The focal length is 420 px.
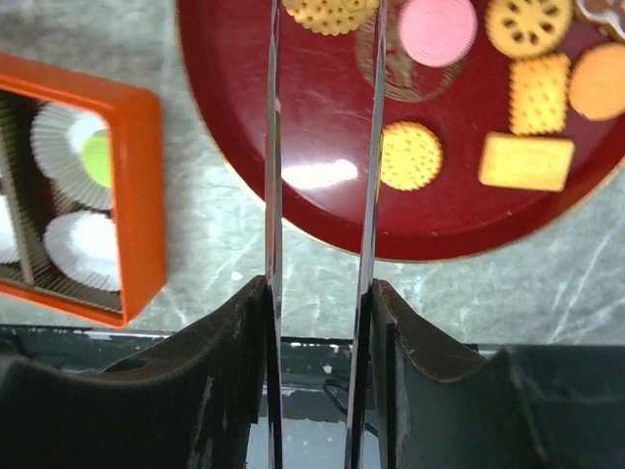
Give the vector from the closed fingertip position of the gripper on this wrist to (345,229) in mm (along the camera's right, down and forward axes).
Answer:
(23, -22, 190)

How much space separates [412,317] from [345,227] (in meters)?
0.238

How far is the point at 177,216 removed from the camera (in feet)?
1.267

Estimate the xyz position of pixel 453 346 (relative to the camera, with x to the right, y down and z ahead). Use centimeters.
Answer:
(2.9, 2.3, 8.4)

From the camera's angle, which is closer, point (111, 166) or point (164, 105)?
point (111, 166)

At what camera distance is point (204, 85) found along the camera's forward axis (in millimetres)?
302

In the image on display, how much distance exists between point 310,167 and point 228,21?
114mm

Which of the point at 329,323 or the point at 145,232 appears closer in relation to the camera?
the point at 145,232

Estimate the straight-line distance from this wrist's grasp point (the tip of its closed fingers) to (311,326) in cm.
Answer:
27.3

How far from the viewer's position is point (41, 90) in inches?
11.64

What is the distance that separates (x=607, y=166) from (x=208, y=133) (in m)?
0.269

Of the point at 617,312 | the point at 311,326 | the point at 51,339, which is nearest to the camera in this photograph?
the point at 617,312

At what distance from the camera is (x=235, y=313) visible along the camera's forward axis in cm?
10.9

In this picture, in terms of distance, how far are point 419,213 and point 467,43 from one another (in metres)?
0.125

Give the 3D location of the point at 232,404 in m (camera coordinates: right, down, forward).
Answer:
(-0.016, 0.035, 0.089)

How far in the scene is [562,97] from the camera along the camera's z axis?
0.827ft

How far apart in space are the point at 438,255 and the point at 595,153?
12.5 cm

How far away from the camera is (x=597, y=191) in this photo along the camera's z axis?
10.23 inches

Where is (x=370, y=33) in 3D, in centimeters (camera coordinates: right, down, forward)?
(3.8, -12.9, 27.0)

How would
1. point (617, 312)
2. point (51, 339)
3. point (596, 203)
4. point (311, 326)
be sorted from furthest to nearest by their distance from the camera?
point (51, 339) → point (311, 326) → point (617, 312) → point (596, 203)

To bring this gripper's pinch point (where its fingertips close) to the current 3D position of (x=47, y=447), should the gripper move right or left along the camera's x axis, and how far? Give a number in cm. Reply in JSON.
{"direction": "left", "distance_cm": 2.7}

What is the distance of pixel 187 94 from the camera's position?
32.6 cm

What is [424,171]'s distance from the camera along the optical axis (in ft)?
0.964

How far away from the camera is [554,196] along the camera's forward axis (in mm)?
286

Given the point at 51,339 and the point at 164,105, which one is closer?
the point at 164,105

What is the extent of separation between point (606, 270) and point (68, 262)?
47.5cm

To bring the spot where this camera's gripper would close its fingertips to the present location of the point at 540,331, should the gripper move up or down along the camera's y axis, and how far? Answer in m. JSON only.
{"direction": "down", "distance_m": 0.066}
